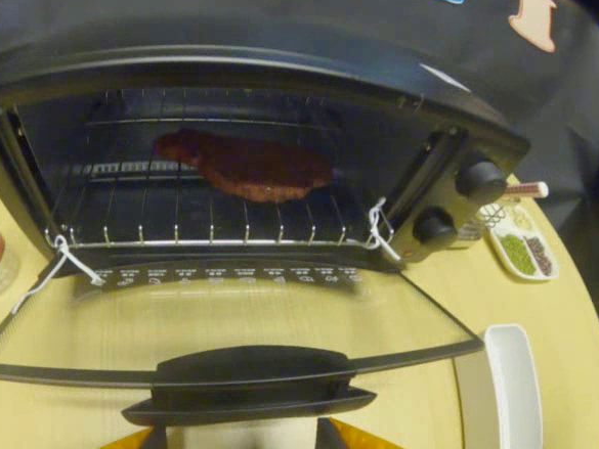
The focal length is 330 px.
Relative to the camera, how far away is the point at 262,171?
9.41 inches

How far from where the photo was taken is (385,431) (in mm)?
182

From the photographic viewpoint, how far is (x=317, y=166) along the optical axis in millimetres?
261

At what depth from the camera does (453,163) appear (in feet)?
0.645

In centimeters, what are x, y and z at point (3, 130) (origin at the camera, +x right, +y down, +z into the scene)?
(-14.2, -6.7, 11.0)

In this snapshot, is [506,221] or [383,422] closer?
[383,422]

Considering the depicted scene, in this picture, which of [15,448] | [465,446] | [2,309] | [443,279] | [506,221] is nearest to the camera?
[15,448]

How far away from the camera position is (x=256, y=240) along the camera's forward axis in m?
0.229

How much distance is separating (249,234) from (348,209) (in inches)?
3.17

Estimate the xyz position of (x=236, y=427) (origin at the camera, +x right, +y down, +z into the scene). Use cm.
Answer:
(-3.4, 13.9, 16.1)

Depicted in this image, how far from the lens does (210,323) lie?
20.3cm

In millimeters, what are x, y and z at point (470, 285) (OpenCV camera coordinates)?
(181, 61, 304)

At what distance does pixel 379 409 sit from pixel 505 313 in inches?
7.90

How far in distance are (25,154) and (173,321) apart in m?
0.154

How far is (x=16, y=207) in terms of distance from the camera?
5.68 inches

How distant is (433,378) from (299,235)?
169 millimetres

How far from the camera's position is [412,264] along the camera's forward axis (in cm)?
29.7

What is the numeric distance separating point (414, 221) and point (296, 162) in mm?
103

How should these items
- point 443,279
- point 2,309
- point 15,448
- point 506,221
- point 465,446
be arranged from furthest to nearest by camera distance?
point 506,221 > point 443,279 > point 465,446 > point 2,309 > point 15,448

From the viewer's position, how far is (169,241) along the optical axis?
0.693 feet

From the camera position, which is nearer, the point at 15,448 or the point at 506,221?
the point at 15,448

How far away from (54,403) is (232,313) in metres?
0.144

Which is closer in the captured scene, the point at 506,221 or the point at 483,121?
the point at 483,121
